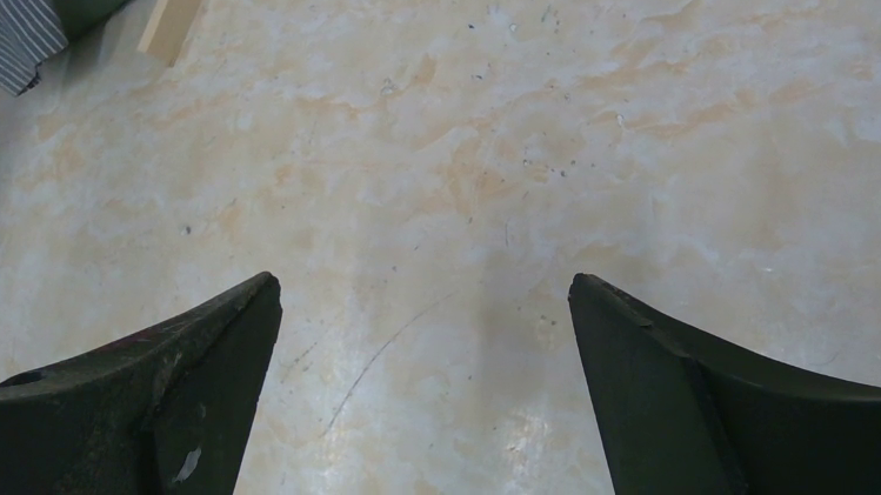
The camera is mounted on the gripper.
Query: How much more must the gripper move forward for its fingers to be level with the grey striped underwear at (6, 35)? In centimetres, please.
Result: 26.9cm
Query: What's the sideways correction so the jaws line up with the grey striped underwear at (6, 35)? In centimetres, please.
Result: left: 32.4cm
